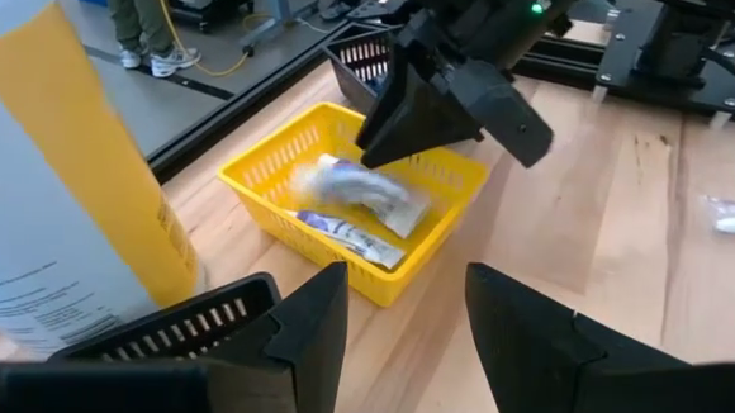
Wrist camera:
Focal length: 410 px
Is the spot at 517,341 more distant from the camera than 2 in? yes
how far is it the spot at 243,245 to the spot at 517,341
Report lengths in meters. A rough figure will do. approx. 0.26 m
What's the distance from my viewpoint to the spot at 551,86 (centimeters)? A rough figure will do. approx. 44 cm
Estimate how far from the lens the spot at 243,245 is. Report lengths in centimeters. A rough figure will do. approx. 31 cm
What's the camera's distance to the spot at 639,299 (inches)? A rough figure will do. approx. 10 in
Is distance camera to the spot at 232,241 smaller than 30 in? yes
